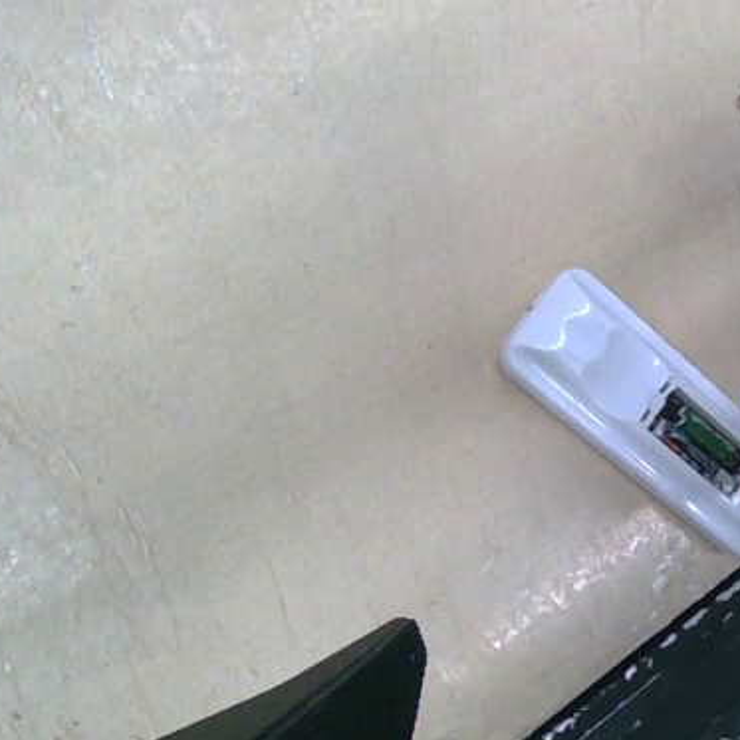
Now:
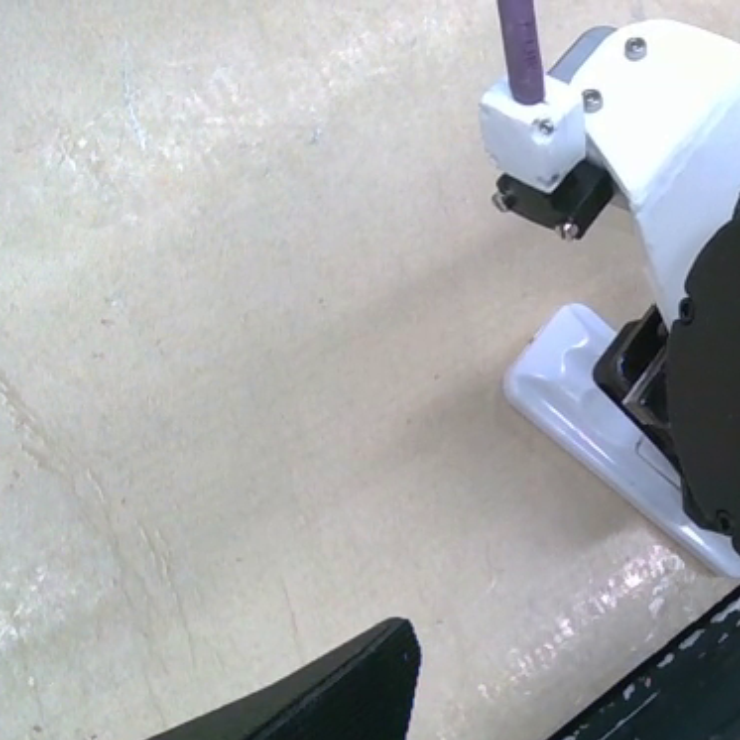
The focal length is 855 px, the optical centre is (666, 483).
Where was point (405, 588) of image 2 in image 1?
[399, 568]
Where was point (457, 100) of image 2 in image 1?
[451, 46]
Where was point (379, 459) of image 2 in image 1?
[370, 433]
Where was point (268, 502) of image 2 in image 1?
[254, 480]
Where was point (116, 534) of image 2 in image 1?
[93, 514]
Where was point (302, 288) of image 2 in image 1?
[286, 251]
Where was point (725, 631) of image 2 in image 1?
[730, 610]
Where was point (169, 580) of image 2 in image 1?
[151, 561]
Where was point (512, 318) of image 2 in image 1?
[510, 283]
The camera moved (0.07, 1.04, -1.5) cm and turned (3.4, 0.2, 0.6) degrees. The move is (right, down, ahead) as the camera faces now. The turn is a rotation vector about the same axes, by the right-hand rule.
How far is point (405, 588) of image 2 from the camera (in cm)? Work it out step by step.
Same point in image 1: (399, 568)
Lens distortion: small
Without the rotation = (399, 568) rotated by (-3.4, -0.2, -0.6) degrees = (395, 623)
Parallax in y = 623 - 588 = 35 px
Pixels from centre = 623 - 483 = 140 px
Depth = (focal length * move down - pixels from centre * move ahead) / parallax = (855 * 1.04 - 140 * (-1.5)) / 35 = (889.2 - (-210)) / 35 = 1099.2 / 35 = 31.4 cm
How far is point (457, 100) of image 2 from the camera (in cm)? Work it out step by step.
Same point in image 1: (451, 46)
Lens distortion: small
Without the rotation = (451, 46) rotated by (-3.4, -0.2, -0.6) degrees = (450, 110)
Parallax in y = 110 - 100 = 10 px
Pixels from centre = 110 - 483 = -373 px
Depth = (focal length * move down - pixels from centre * move ahead) / parallax = (855 * 1.04 - (-373) * (-1.5)) / 10 = (889.2 - 559.5) / 10 = 329.7 / 10 = 33.0 cm
